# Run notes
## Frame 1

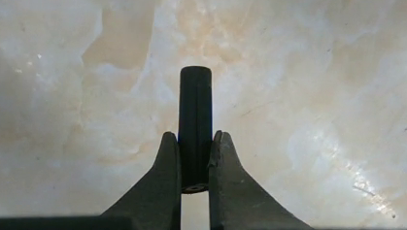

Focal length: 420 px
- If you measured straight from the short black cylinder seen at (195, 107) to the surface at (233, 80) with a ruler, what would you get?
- 9.2 centimeters
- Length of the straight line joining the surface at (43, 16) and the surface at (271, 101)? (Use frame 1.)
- 12.7 centimeters
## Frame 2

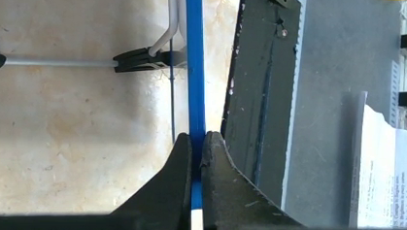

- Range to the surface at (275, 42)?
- 50.8 centimeters
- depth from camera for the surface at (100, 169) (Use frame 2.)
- 32.5 centimeters
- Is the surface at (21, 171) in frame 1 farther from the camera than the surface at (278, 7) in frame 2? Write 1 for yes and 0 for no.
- 0
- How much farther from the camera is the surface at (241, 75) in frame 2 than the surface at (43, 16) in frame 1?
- 26.9 centimeters
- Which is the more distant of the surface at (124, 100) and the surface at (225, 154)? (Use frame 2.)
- the surface at (124, 100)
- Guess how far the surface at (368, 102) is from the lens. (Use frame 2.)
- 72.5 centimeters
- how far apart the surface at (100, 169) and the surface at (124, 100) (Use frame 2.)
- 5.9 centimeters
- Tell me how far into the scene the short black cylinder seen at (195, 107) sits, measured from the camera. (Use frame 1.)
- 13.8 centimeters
